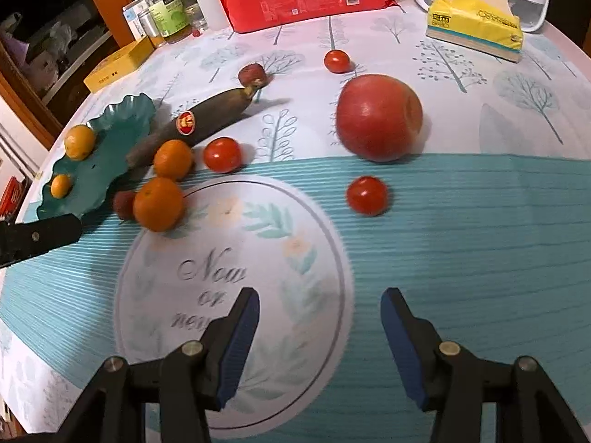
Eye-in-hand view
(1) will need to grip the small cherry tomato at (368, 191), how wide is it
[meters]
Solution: Roughly 0.028 meters.
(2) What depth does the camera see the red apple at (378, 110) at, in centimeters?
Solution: Roughly 16.9 centimeters.
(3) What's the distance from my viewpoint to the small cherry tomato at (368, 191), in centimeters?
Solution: Roughly 17.9 centimeters.
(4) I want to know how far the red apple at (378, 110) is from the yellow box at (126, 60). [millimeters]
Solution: Roughly 601 millimeters.
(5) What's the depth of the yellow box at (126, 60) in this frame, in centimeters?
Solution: Roughly 43.1 centimeters.
